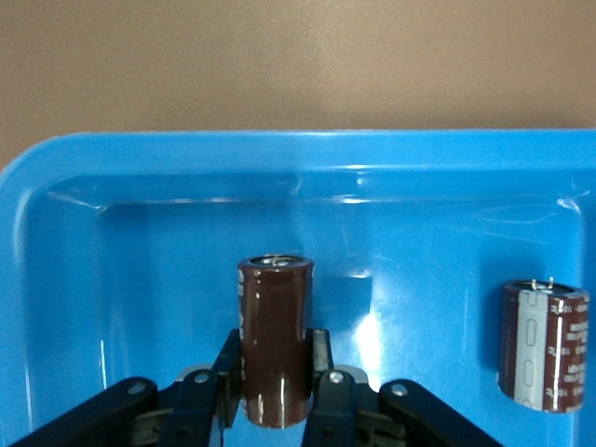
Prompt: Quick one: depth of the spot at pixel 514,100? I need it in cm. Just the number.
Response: 15.7

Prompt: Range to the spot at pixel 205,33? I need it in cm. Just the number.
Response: 14.9

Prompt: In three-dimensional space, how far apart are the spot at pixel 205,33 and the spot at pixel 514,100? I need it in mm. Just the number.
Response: 136

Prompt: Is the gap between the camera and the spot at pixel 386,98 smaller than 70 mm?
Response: nope

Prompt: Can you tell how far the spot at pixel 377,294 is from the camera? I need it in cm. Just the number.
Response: 15.9

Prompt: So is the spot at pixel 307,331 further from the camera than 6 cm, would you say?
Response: yep

